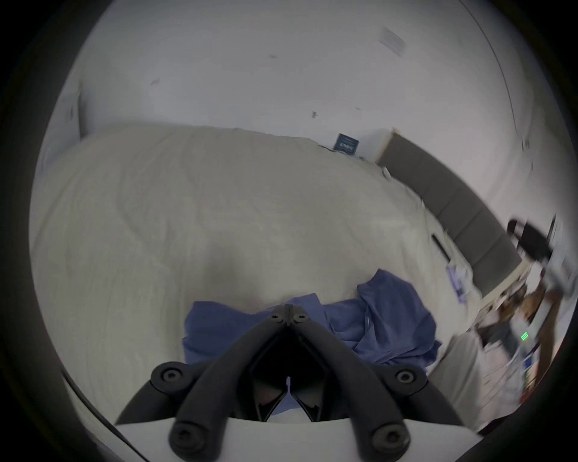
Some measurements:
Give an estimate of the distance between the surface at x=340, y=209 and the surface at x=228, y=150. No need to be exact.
About 418 mm.

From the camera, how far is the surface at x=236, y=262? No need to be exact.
About 254 mm.

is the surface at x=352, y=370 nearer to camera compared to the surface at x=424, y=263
Yes.

